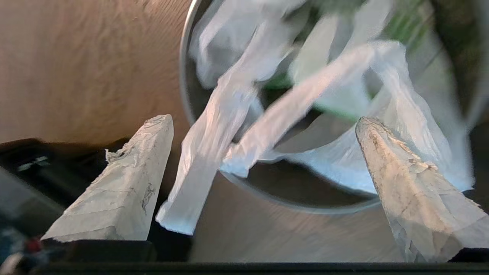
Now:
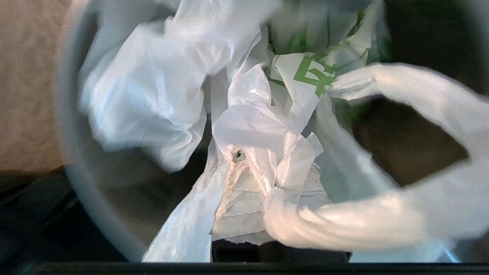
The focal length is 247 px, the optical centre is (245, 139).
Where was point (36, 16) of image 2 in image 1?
[112, 11]
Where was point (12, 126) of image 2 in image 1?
[86, 105]
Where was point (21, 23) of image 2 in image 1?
[100, 17]
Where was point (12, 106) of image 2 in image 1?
[87, 87]
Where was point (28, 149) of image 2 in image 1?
[96, 124]
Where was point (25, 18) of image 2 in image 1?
[103, 14]
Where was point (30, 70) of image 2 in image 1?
[103, 57]
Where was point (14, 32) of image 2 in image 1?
[94, 25]
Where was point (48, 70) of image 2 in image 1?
[117, 57]
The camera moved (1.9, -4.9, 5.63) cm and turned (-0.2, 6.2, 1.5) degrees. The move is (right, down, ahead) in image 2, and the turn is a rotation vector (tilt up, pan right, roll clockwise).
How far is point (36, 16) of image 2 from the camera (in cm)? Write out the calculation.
In image 1: (112, 11)
Lens distortion: small
Corrected for the turn = (112, 11) rotated by (0.2, -6.2, -1.5) degrees = (71, 5)
Disparity in x = 71 - 36 = 35 px
Pixels from centre = 71 - 245 = -174 px
Depth = (focal length * move right - pixels from centre * move ahead) / disparity = (247 * 1.9 - (-174) * 5.63) / 35 = (469.3 - (-979.62)) / 35 = 1448.92 / 35 = 41.4 cm
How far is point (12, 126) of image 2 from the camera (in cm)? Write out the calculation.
In image 1: (86, 105)
Lens distortion: small
Corrected for the turn = (86, 105) rotated by (0.2, -6.2, -1.5) degrees = (44, 106)
Disparity in x = 44 - 12 = 32 px
Pixels from centre = 44 - 245 = -201 px
Depth = (focal length * move right - pixels from centre * move ahead) / disparity = (247 * 1.9 - (-201) * 5.63) / 32 = (469.3 - (-1131.63)) / 32 = 1600.93 / 32 = 50.0 cm
